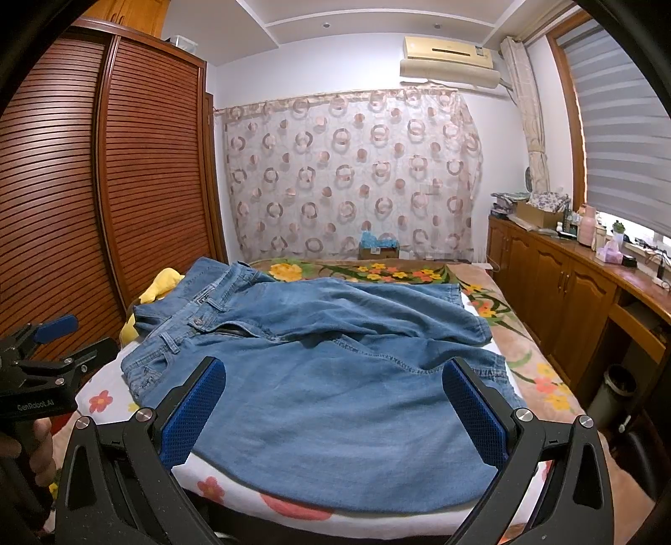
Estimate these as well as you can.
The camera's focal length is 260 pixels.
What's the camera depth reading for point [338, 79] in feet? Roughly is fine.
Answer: 6 feet
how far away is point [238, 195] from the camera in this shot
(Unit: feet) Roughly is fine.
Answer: 8 feet
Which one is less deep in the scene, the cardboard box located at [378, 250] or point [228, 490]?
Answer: point [228, 490]
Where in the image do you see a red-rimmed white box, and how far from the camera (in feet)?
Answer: No red-rimmed white box in view, so I can't say.
